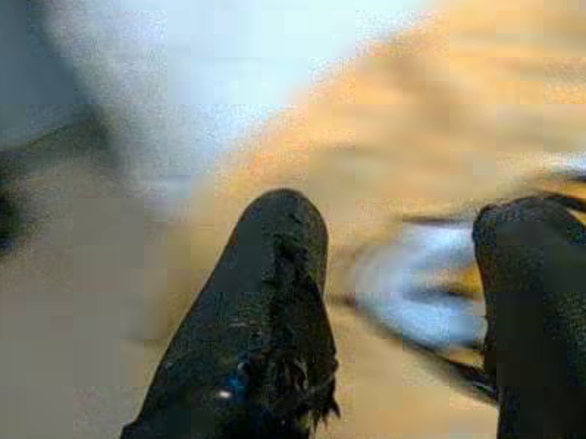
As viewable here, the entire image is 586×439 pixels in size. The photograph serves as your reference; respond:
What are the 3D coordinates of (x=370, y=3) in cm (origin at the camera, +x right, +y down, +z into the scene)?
(5.7, -15.8, 42.4)

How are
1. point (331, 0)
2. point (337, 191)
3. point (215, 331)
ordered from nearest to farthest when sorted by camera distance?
point (215, 331), point (337, 191), point (331, 0)

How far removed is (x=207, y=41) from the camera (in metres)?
0.465

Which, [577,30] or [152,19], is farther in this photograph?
[152,19]

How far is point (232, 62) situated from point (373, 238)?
8.69 inches

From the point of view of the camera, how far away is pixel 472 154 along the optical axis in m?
0.253

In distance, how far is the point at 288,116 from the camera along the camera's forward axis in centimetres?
33.6

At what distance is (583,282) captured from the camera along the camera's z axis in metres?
0.069

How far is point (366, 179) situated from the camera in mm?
287

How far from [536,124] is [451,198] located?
4.9 centimetres

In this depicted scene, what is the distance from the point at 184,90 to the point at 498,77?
263 mm

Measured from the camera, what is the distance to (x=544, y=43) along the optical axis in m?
0.263

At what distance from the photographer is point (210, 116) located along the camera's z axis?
423 mm

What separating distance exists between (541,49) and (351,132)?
0.325ft

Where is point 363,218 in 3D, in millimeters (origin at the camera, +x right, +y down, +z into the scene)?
(34, -1, 281)

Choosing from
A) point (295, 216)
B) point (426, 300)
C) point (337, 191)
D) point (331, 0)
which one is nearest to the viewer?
point (295, 216)

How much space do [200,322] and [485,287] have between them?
0.050m

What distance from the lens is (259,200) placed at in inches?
3.86

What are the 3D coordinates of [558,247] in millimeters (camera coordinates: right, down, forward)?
(35, 4, 77)

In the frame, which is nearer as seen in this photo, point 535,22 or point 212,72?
point 535,22

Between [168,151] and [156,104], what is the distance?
0.049 metres

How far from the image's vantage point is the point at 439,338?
22.9cm
